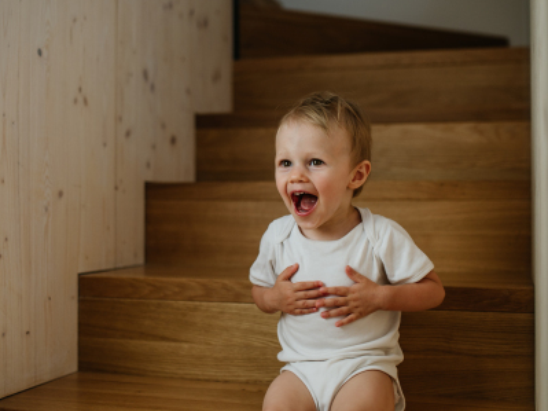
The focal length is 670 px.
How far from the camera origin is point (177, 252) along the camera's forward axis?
1827mm

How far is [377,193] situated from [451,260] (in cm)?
24

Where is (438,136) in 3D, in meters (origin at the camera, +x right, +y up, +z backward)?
(0.46, 0.19, -1.87)

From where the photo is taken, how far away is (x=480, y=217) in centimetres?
158

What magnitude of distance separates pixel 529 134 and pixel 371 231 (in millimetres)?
833

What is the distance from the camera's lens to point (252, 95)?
2.48m

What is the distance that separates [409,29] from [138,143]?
1.80 meters

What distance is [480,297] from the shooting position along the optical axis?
4.19ft

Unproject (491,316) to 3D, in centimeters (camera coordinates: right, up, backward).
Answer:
(41, -21, -127)

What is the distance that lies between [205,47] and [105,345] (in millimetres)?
1181

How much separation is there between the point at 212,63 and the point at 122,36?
65 cm

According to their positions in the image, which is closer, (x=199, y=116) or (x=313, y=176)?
(x=313, y=176)

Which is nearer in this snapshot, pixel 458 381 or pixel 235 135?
pixel 458 381

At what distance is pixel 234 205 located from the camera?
1.76 metres

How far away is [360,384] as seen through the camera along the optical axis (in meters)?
1.08

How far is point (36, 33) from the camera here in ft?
4.49

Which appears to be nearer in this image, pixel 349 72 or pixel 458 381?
pixel 458 381

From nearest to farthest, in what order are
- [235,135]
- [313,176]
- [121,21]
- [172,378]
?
[313,176]
[172,378]
[121,21]
[235,135]

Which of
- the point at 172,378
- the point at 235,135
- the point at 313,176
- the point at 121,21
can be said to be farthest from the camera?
the point at 235,135

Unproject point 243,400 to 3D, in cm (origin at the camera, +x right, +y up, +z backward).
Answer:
(-6, -37, -127)

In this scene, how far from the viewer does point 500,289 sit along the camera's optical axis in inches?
49.9

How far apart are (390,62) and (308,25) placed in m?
0.76

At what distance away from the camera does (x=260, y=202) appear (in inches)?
68.5
